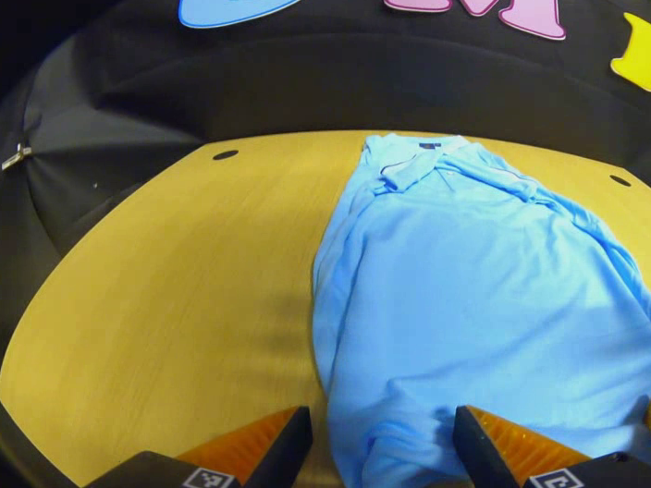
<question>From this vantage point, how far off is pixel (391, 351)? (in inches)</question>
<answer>7 in</answer>
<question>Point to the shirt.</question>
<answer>(479, 314)</answer>
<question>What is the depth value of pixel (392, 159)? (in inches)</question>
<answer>17 in</answer>
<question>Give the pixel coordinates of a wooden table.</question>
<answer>(165, 296)</answer>
